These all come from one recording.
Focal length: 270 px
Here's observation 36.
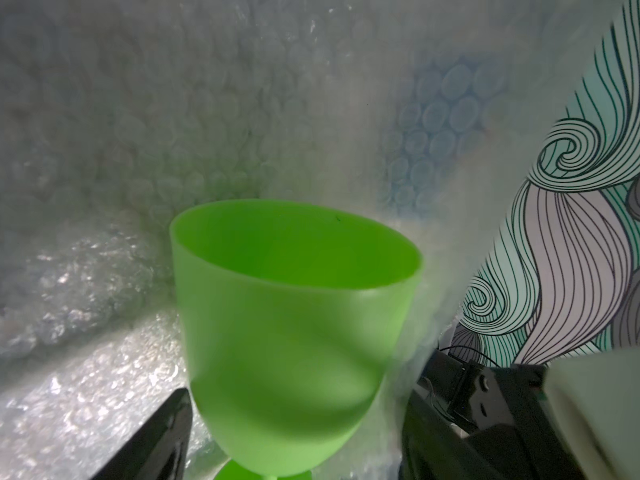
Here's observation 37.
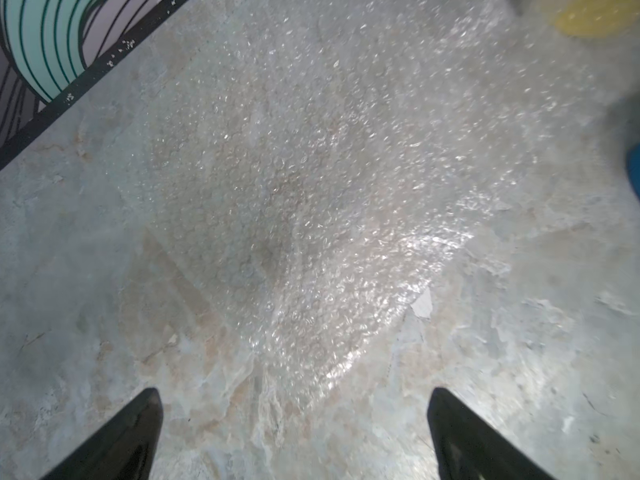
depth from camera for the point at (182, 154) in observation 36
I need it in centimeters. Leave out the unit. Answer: 9.9
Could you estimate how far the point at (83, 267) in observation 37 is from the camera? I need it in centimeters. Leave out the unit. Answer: 21.2
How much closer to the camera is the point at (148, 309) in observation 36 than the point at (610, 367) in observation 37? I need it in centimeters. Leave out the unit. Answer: 9.0
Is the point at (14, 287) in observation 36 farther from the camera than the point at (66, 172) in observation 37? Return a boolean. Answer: False
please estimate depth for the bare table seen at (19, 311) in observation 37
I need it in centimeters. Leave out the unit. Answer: 20.9
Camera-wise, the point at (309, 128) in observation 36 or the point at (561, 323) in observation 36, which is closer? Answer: point at (309, 128) in observation 36
